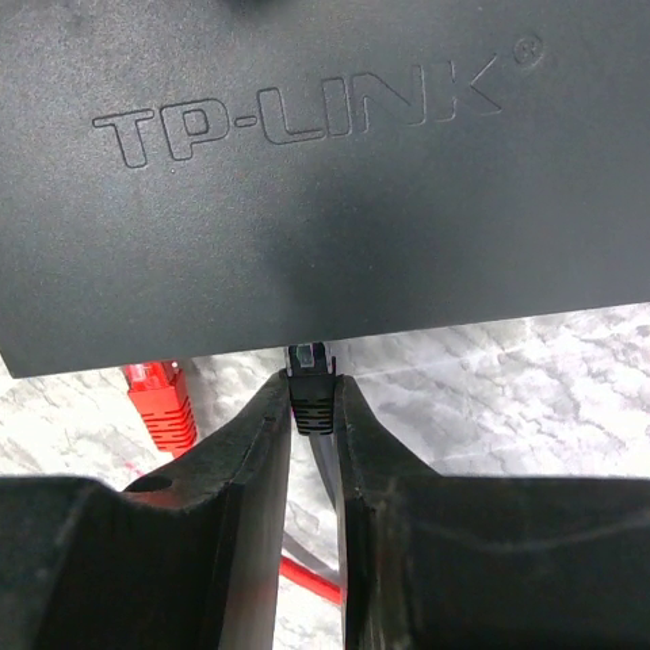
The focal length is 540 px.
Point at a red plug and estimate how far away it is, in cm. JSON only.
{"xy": [156, 385], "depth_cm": 13.9}
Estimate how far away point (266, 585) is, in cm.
9.3
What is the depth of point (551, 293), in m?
0.117
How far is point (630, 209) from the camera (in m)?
0.108
